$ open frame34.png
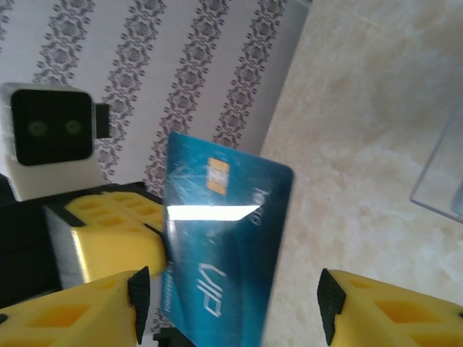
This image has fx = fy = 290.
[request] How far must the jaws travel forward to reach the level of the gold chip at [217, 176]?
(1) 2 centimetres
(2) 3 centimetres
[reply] (1) 2 centimetres
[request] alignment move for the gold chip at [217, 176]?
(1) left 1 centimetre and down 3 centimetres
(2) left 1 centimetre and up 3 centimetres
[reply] (2) left 1 centimetre and up 3 centimetres
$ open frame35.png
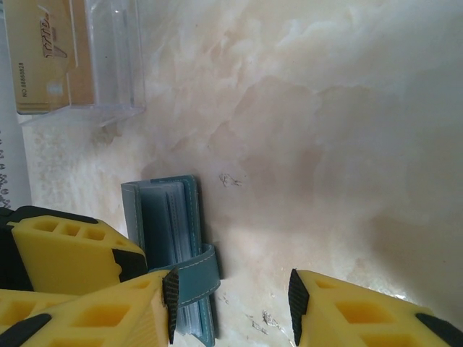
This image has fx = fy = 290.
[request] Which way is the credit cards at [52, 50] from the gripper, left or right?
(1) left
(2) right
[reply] (1) left
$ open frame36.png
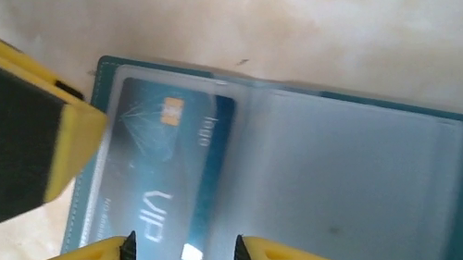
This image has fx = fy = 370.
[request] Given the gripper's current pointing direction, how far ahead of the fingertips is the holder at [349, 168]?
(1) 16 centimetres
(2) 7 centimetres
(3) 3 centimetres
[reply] (3) 3 centimetres
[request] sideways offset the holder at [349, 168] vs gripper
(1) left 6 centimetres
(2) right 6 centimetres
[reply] (2) right 6 centimetres
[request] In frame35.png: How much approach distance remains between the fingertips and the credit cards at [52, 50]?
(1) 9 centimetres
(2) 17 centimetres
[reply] (2) 17 centimetres
